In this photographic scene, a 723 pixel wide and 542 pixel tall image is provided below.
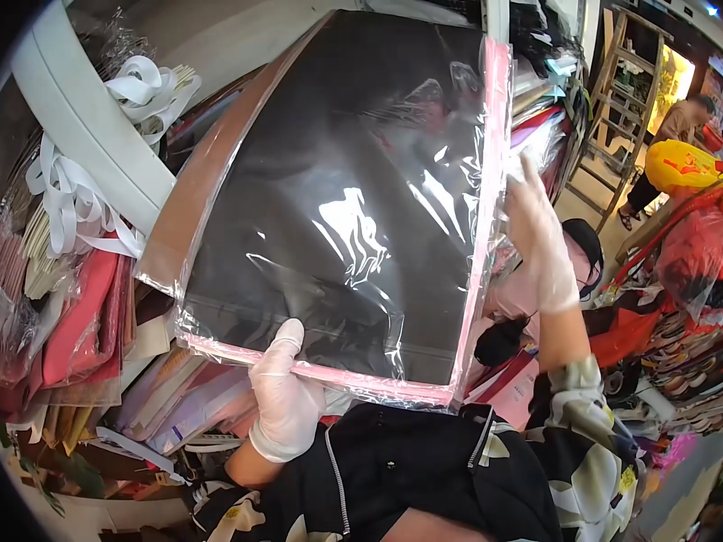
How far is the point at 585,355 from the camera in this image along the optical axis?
0.273 meters

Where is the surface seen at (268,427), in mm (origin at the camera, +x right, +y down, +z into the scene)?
(-91, 149, 225)

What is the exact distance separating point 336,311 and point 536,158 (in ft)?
2.493

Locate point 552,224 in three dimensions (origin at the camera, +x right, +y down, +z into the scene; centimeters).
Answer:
(22.1, -5.5, 26.3)

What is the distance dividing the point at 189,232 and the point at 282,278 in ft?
0.386

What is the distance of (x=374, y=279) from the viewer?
10.10 inches

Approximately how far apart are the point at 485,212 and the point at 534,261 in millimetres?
97

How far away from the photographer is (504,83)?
1.011 ft

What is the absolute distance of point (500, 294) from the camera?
1.081 meters

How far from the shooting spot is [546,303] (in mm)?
303

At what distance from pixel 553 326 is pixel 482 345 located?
915 millimetres

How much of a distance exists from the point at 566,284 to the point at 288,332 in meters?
0.326

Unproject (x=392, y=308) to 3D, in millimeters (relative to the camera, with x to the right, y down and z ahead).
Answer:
(28, 35, 255)

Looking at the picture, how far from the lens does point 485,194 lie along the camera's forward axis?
11.37 inches

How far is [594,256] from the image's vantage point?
88.1 centimetres

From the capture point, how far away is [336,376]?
24.3cm

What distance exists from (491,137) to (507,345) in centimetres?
114.7

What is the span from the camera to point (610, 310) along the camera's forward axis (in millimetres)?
747
